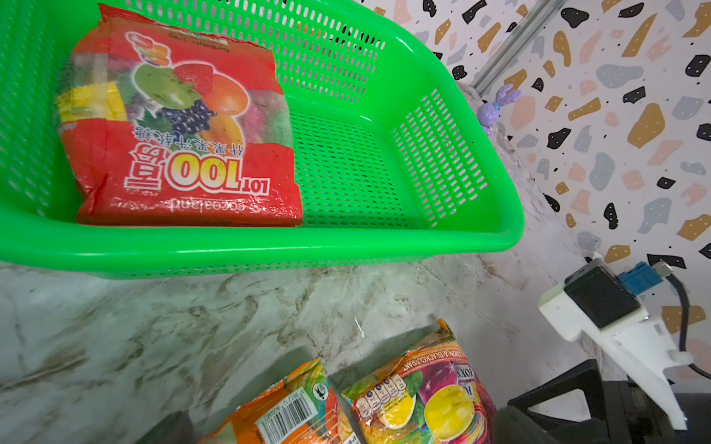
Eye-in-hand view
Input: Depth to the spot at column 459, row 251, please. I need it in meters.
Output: 0.216 meters
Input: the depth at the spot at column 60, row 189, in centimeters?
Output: 18.1 centimeters
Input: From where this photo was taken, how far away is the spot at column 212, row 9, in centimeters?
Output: 26.8 centimeters
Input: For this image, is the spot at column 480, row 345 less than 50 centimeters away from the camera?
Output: Yes
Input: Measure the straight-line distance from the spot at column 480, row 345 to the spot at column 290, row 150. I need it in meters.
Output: 0.252 meters
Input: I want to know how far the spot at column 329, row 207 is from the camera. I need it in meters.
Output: 0.292 meters
